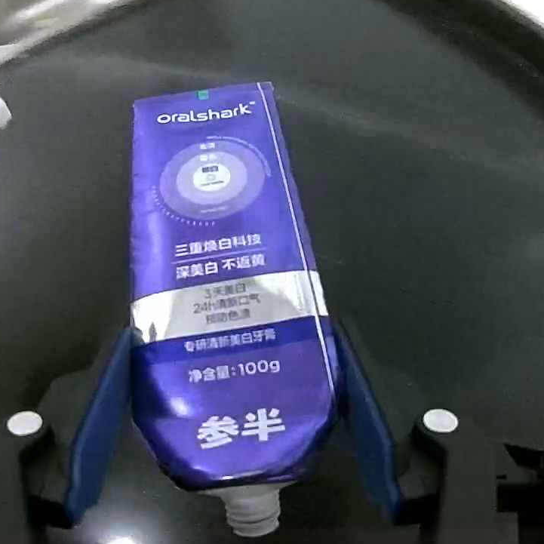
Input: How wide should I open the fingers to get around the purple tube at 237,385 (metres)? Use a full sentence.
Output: To grasp the purple tube at 237,385, the gripper must open about 0.049 m.
